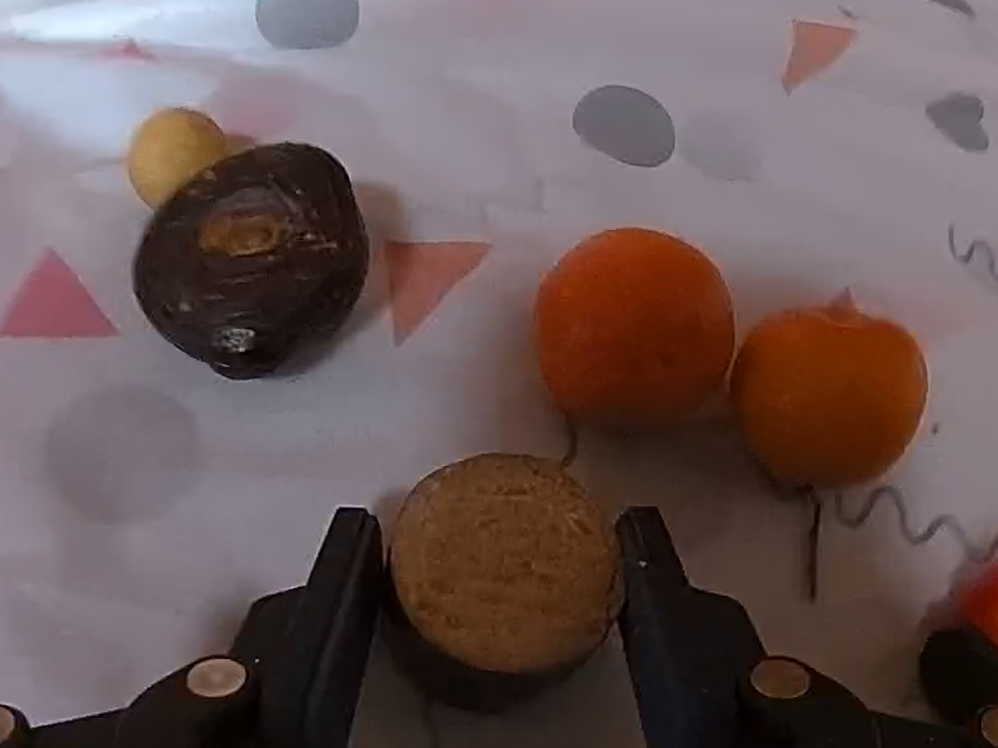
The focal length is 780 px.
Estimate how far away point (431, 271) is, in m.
0.176
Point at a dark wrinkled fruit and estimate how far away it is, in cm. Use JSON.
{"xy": [248, 266], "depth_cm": 14.0}
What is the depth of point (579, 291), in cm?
13.9
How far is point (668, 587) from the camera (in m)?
0.097
